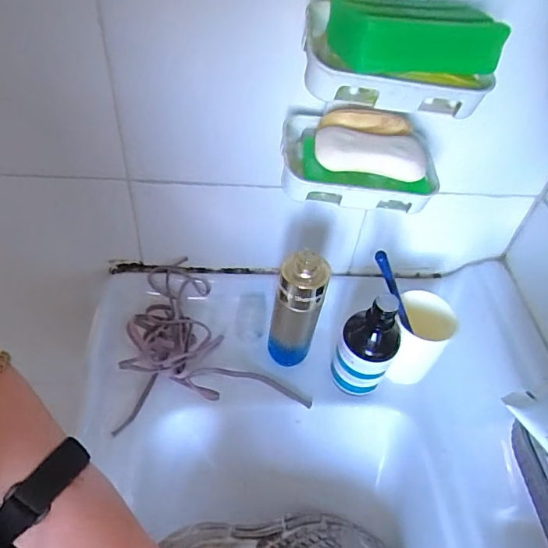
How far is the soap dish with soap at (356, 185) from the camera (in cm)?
39.2
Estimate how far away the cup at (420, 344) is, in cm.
51.9
